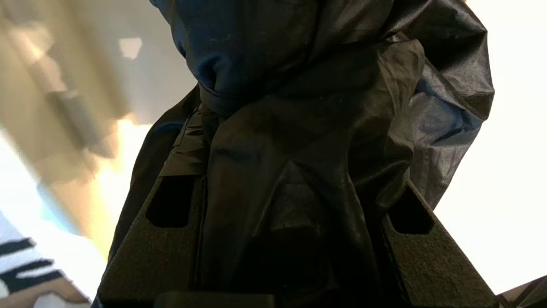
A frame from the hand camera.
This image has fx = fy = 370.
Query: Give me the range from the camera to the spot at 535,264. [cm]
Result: 48.4 cm
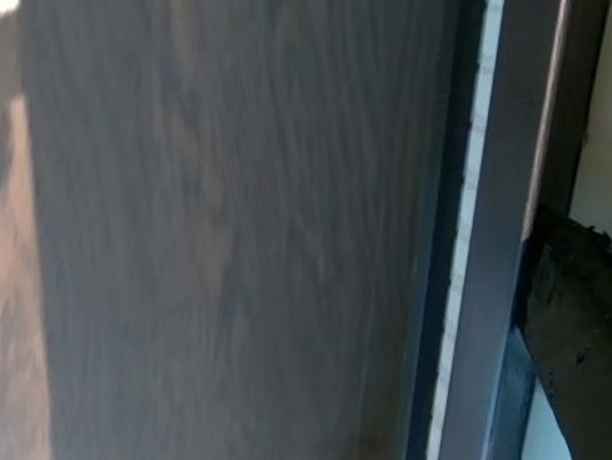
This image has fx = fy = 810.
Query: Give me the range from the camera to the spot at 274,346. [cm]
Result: 45.3 cm
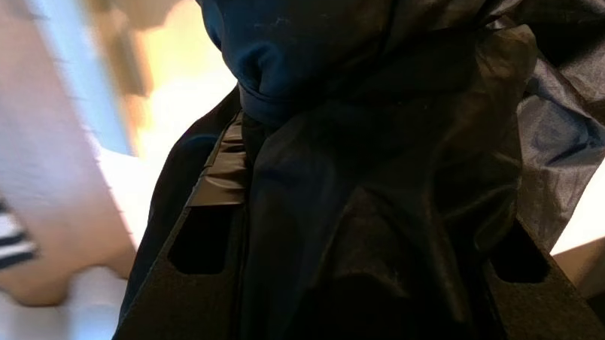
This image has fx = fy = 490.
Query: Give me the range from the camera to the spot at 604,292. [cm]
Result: 76.3 cm
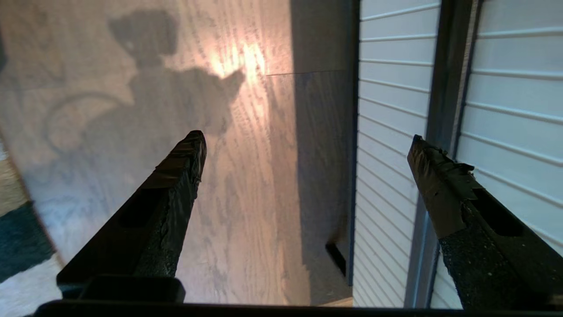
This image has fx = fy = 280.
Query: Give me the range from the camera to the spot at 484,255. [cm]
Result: 8.0 cm
